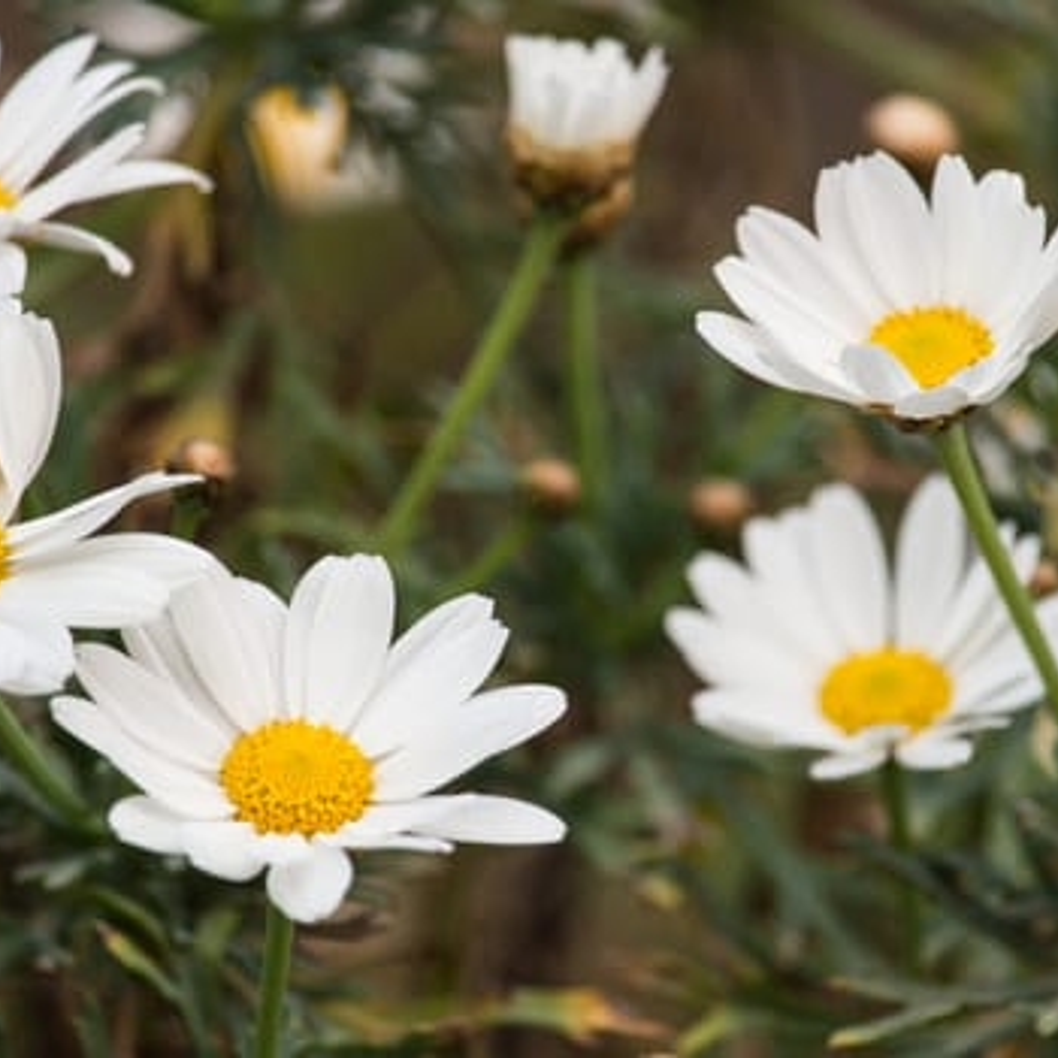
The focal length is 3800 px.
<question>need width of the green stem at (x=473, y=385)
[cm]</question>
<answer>Something like 0.3cm.</answer>
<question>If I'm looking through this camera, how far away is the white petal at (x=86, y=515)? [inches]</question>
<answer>Depth: 11.9in.</answer>
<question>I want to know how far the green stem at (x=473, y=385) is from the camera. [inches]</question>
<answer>14.6in or so.</answer>
